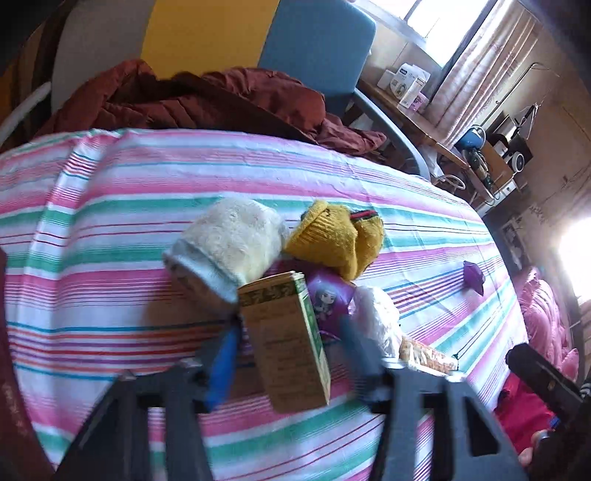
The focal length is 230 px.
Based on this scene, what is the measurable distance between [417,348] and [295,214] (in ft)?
0.531

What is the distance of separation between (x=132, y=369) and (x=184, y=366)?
6.3cm

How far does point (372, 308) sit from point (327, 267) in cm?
4.3

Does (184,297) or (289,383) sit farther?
(184,297)

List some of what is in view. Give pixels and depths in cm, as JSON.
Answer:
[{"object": "striped bed sheet", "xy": [110, 221], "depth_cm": 13.3}, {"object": "purple cartoon packet", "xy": [327, 300], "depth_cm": 13.7}, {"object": "cream sock", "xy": [229, 241], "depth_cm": 12.0}]

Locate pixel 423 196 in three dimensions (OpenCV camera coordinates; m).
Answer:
(0.243, -0.113, 0.353)

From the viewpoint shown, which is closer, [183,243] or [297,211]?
[183,243]

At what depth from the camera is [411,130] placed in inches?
26.17

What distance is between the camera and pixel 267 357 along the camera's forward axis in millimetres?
103

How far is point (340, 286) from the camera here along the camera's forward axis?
14.8 centimetres

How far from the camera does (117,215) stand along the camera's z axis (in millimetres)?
138

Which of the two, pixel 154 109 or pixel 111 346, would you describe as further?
pixel 154 109

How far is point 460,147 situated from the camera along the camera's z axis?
122.2cm

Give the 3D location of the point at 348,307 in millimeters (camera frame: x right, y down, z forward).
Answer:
(37, 31, 139)

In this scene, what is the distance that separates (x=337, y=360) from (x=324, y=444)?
6.3 cm

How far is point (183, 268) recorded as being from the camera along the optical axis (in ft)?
0.362

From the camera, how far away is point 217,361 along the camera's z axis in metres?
0.076

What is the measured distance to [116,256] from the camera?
125 mm
